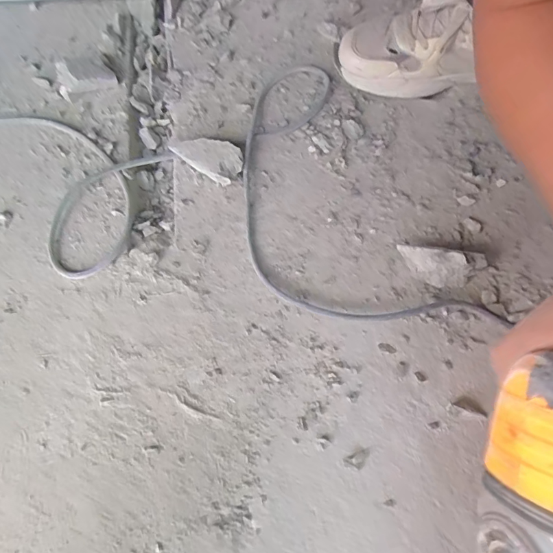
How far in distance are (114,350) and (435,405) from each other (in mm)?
329

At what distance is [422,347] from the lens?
44.9 centimetres

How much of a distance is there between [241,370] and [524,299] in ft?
1.003

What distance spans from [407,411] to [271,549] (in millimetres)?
175

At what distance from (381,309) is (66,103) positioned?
0.500 meters

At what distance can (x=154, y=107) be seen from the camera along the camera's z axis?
60.9cm

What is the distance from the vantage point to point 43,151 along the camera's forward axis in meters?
0.577

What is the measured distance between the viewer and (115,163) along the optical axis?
0.556 m

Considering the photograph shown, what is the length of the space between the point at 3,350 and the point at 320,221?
0.373 metres

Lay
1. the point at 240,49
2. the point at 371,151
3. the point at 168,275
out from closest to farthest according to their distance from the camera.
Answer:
the point at 168,275
the point at 371,151
the point at 240,49

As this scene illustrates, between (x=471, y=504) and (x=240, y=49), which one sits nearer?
(x=471, y=504)

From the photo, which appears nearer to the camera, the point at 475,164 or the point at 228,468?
the point at 228,468

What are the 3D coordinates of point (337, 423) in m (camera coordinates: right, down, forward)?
(0.059, 0.142, 0.424)

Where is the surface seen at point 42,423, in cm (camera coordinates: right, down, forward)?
(-23.2, 14.6, 43.7)

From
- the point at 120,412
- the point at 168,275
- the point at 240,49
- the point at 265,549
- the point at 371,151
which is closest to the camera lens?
the point at 265,549

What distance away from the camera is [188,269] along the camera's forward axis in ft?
1.614

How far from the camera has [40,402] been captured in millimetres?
445

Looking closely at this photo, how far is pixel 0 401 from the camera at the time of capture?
0.447 metres

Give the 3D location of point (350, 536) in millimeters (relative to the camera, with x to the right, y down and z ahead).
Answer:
(65, 228, 387)

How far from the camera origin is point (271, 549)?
387mm

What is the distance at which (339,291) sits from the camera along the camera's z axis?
0.473 metres

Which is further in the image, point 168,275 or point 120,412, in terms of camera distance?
point 168,275

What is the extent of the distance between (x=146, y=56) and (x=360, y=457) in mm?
609
